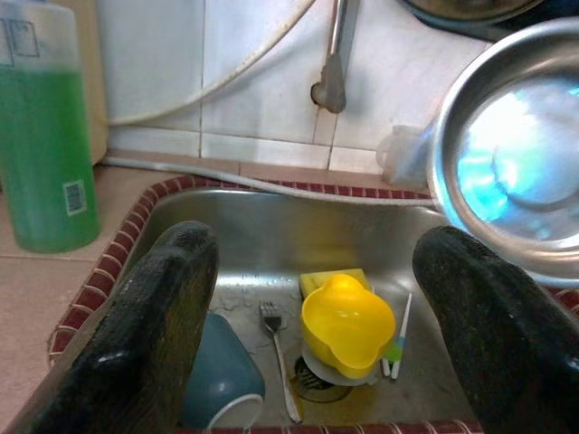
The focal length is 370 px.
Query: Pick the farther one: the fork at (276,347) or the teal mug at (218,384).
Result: the fork
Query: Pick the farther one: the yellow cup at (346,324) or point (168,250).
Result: the yellow cup at (346,324)
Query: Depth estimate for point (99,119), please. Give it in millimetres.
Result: 425 mm
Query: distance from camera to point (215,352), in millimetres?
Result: 333 mm
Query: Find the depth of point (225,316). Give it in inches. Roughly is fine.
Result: 18 in
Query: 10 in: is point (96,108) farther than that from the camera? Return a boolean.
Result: true
